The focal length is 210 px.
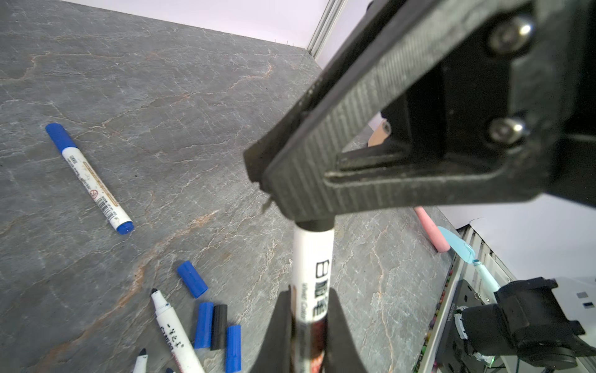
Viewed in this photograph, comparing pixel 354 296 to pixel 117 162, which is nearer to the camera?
pixel 117 162

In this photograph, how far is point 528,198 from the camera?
0.061 m

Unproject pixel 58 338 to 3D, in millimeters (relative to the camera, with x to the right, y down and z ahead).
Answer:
(-183, 108, 157)

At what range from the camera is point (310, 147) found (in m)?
0.052

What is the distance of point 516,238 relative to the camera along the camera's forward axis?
0.532 meters

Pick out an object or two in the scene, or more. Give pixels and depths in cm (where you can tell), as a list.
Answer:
- black cap [314,223]
- pen [314,258]: 6.7 cm

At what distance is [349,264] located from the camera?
12.52 inches

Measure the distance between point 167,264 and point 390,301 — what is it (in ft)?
0.998

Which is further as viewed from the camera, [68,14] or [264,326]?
[68,14]

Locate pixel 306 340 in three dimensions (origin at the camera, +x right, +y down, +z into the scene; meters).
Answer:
(0.001, 0.047, 0.067)

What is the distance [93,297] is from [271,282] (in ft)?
0.520

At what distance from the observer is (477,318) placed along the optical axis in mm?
322

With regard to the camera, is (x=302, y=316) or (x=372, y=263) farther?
(x=372, y=263)

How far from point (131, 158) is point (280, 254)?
21.2cm

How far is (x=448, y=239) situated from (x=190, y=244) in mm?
505

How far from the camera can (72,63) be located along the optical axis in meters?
0.278

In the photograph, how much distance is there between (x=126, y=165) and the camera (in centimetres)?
24.3

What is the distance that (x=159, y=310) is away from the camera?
7.22 inches
